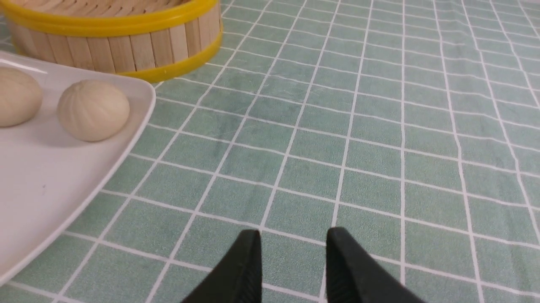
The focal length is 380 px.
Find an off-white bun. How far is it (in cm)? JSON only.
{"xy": [93, 110], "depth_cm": 28.8}
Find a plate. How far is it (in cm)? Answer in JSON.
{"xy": [57, 168], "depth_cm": 28.4}
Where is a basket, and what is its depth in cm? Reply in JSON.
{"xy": [145, 39], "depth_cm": 35.5}
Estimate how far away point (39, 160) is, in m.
0.29
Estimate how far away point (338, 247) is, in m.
0.10
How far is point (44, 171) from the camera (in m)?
0.28
